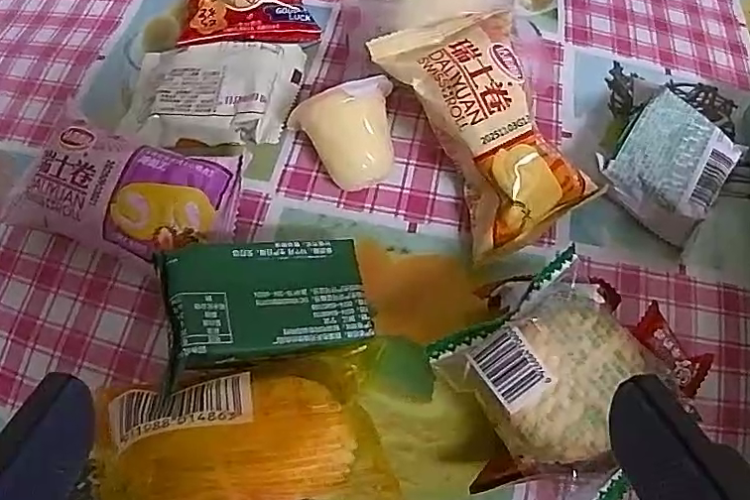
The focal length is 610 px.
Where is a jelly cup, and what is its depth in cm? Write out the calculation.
Position in the image: (347, 129)
Opposite edges: (334, 85), (368, 187)
Span in the image = sqrt((368 - 334)^2 + (187 - 85)^2) = 108 px
Real span: about 4.4 cm
Depth = focal length * real span / span in the image = 610 * 4.4 / 108 = 24.9 cm
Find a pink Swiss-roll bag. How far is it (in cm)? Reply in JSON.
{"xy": [124, 196], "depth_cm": 22.5}
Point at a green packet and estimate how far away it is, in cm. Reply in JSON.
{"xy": [268, 303], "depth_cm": 20.6}
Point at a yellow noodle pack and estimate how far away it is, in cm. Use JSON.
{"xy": [213, 456], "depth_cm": 16.8}
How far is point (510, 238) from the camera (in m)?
0.235
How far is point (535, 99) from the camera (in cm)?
29.1
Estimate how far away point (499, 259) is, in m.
0.247
